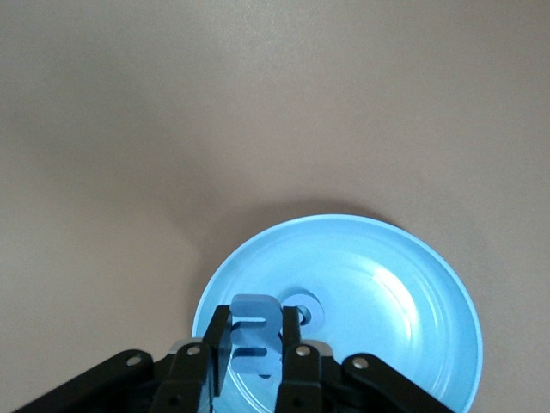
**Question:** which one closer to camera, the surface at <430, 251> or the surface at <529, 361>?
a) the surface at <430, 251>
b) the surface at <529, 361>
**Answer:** a

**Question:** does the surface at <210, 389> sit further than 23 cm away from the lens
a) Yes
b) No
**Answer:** b

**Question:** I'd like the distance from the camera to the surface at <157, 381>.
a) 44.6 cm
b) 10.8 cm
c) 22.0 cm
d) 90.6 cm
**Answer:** b

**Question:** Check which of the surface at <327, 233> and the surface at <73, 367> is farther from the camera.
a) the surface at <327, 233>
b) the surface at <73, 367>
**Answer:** b

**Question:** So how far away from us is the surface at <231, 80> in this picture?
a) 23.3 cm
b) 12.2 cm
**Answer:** a

